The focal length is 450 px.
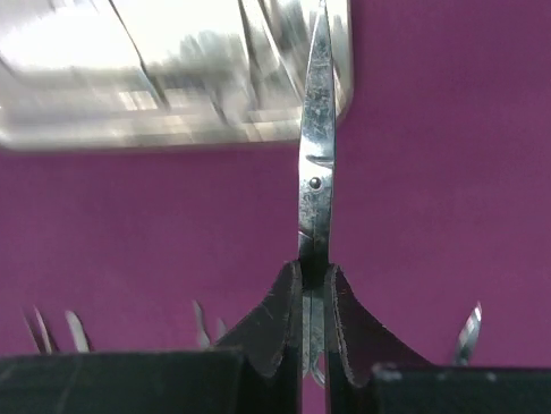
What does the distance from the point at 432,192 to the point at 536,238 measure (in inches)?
2.44

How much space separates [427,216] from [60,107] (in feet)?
0.731

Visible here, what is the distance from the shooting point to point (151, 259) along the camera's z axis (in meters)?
0.308

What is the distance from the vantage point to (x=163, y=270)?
1.014ft

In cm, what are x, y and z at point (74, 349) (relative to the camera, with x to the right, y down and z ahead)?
(-16.3, 11.6, 37.3)

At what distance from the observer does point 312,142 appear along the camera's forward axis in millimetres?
124

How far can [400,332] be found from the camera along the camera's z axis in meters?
0.277

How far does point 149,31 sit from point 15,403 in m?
0.239

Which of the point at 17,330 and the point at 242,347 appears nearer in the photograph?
the point at 242,347

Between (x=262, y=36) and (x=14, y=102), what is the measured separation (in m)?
0.164

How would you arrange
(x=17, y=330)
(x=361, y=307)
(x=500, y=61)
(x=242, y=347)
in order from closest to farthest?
(x=242, y=347) → (x=361, y=307) → (x=500, y=61) → (x=17, y=330)

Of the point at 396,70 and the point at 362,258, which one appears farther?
the point at 362,258

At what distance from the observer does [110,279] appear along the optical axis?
1.072ft

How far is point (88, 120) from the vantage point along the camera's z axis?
0.902ft

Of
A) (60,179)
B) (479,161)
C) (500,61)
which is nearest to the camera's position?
(500,61)

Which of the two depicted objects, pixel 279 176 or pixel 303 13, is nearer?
pixel 303 13

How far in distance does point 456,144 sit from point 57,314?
318 mm

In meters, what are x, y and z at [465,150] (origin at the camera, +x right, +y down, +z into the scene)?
(0.096, -0.029, 0.219)

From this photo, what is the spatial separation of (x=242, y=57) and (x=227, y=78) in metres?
0.014

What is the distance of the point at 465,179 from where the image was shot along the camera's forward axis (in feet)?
0.739

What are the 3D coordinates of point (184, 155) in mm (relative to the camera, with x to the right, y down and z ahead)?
(-52, -29, 267)

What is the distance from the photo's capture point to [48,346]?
0.378m

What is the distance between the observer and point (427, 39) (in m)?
0.204
